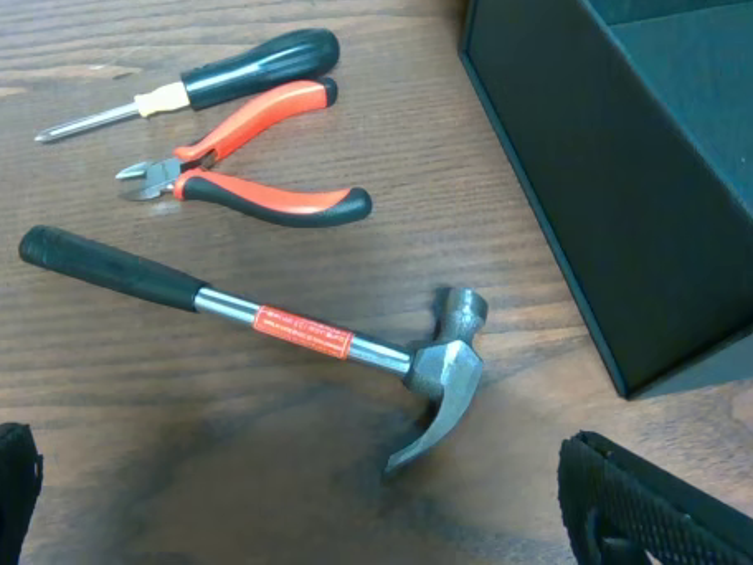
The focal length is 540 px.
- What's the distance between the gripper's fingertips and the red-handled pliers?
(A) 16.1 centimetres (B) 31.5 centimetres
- (A)
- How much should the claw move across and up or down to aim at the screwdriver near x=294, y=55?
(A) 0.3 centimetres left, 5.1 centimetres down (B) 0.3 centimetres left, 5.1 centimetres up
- (B)
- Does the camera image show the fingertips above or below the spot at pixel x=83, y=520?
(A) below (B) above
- (B)
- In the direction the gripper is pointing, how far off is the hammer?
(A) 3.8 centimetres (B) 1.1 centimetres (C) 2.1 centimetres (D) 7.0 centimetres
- (D)
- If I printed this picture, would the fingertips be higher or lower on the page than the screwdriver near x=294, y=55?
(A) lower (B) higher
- (A)
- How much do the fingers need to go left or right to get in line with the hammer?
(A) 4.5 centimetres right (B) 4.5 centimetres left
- (A)
